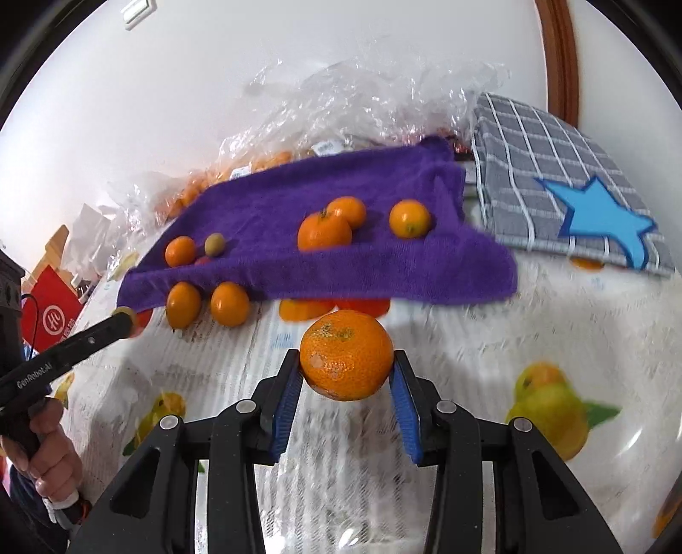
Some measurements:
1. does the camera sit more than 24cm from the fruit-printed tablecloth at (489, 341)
No
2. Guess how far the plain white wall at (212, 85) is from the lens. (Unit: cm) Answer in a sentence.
The plain white wall at (212, 85) appears at a camera distance of 34.5cm.
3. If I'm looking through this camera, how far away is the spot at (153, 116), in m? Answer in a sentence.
From the lens, the spot at (153, 116) is about 0.364m away.
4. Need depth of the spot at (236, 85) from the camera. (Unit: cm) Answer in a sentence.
In this image, the depth of the spot at (236, 85) is roughly 35.3cm.
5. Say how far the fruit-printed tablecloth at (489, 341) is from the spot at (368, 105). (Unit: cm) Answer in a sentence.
The spot at (368, 105) lies at a distance from the fruit-printed tablecloth at (489, 341) of about 37.4cm.
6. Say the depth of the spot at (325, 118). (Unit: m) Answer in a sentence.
From the viewpoint of this photo, the spot at (325, 118) is 0.357m away.
